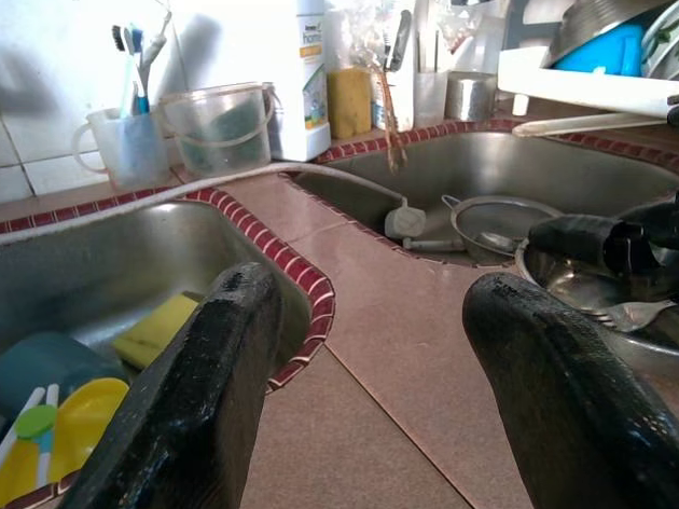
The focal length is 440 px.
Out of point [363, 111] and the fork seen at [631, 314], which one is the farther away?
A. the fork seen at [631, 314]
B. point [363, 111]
B
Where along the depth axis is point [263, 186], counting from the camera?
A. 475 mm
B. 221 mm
A
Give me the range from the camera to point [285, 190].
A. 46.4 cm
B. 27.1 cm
A
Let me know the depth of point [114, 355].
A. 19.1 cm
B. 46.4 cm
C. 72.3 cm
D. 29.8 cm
B
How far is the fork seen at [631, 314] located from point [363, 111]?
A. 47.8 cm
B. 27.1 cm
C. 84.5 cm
A
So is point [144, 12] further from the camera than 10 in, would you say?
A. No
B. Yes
B
